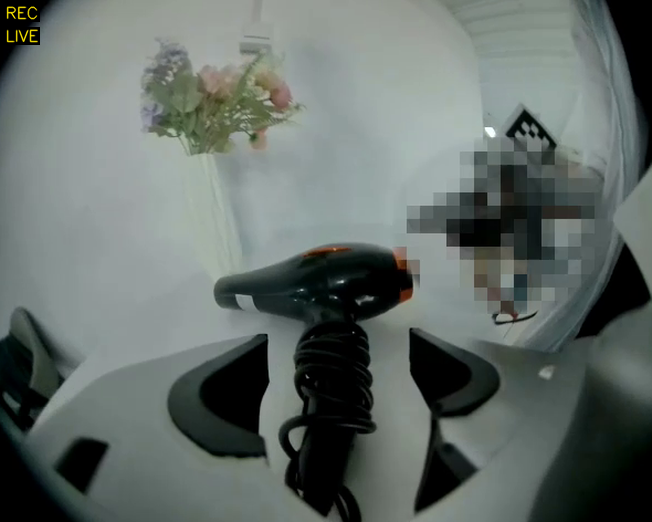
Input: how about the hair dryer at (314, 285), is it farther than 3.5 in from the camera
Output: Yes
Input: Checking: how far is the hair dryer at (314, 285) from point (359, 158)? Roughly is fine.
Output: 22 in
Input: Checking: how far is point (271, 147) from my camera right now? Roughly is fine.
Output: 15 in
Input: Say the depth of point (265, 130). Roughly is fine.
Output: 10 in
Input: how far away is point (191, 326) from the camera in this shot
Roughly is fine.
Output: 8 in
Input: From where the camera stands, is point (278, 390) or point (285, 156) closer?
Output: Point (278, 390)
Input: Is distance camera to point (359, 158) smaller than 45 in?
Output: Yes
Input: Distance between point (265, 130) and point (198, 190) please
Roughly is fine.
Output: 7 in
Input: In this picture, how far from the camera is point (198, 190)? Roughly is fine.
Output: 7 in
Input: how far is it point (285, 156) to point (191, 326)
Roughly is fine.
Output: 18 in
